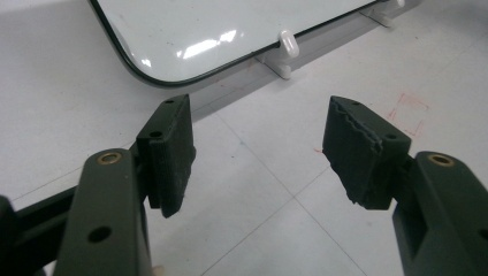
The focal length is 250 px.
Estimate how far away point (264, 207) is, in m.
0.15
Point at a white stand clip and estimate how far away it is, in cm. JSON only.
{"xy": [276, 58], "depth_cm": 20.8}
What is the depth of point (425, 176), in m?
0.07
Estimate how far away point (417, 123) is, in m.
0.21
